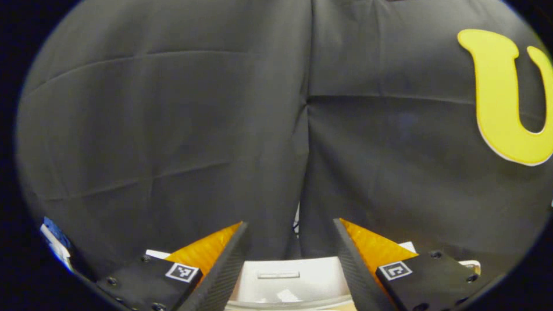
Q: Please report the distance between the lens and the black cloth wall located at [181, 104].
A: 49.0 cm
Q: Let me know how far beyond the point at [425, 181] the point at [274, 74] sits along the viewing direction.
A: 20.2 cm
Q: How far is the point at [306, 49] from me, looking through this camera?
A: 56.9 cm
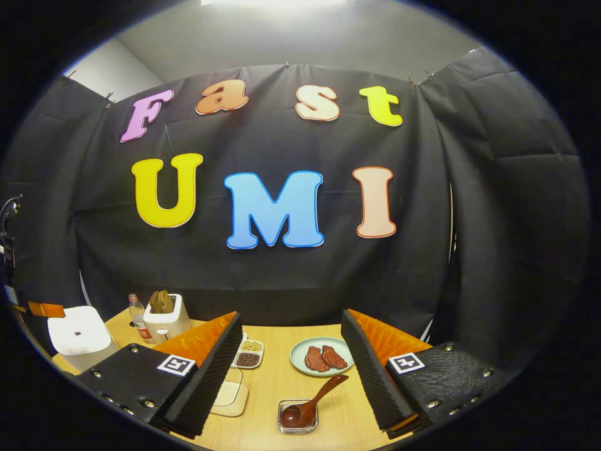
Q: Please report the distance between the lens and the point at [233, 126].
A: 68.0 cm
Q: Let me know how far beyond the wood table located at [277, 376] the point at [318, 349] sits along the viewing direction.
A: 10.8 cm
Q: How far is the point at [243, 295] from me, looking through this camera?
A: 70.5 cm
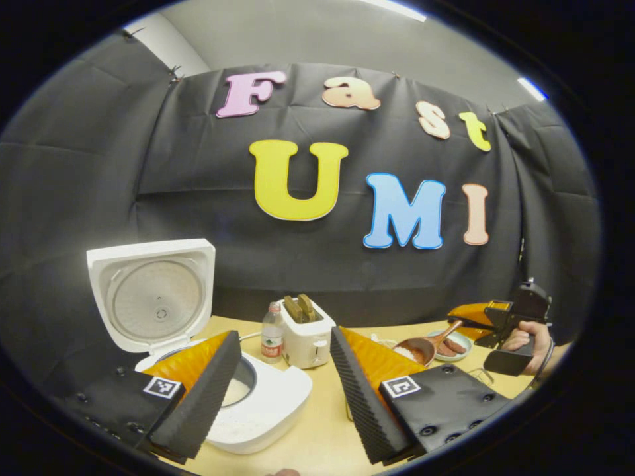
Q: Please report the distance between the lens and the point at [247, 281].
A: 76.6 cm
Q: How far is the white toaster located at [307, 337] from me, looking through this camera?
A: 52.0 cm
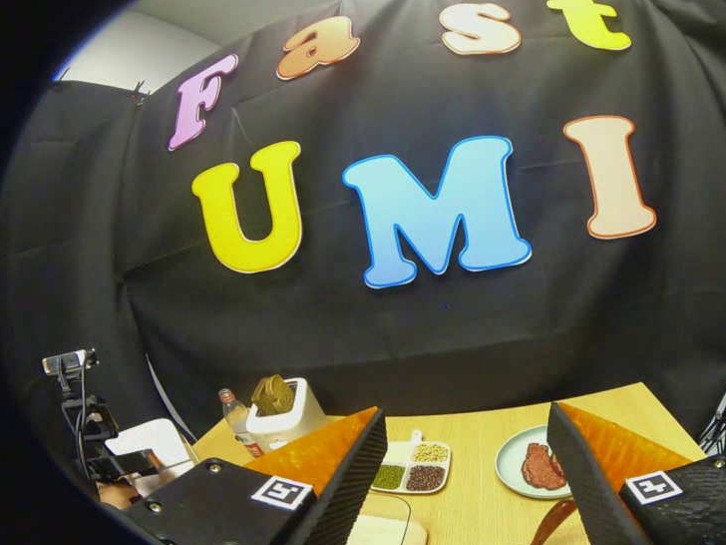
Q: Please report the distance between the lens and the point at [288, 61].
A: 68.4 cm
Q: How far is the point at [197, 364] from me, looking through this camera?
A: 83.7 cm
